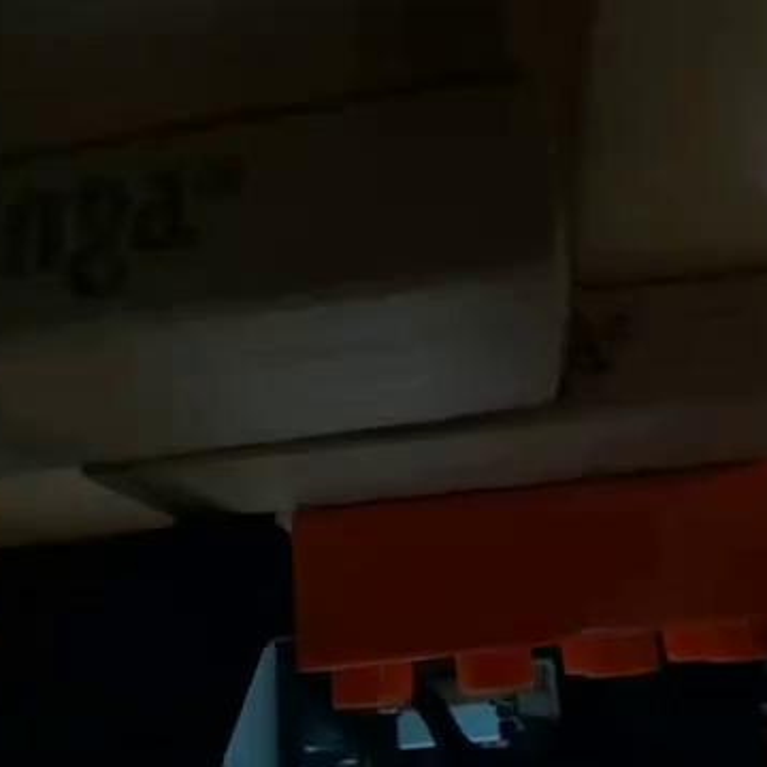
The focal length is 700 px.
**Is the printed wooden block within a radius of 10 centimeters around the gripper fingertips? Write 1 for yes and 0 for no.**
1

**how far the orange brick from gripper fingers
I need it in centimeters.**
2.1

